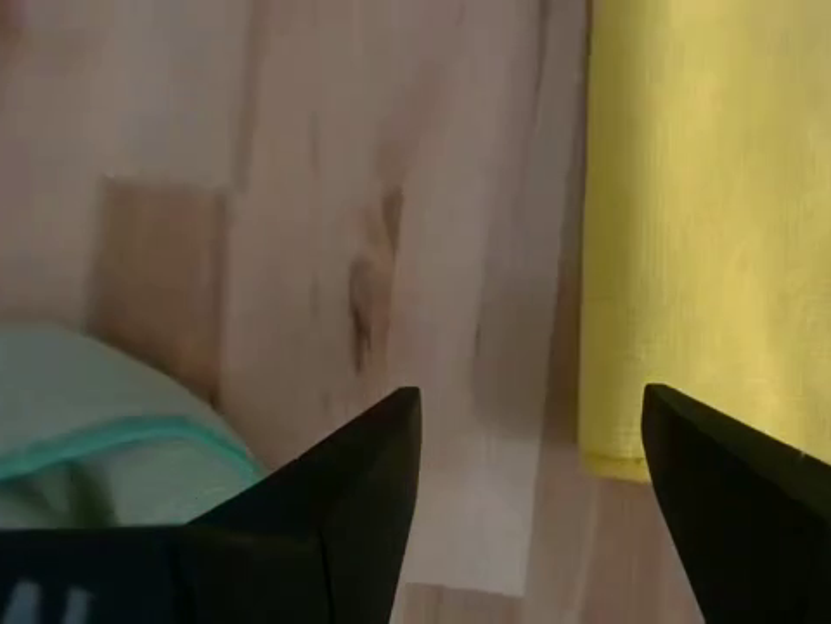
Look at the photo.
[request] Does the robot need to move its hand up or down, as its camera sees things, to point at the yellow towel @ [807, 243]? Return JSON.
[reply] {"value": "up"}
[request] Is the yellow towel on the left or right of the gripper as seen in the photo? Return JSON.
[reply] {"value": "right"}
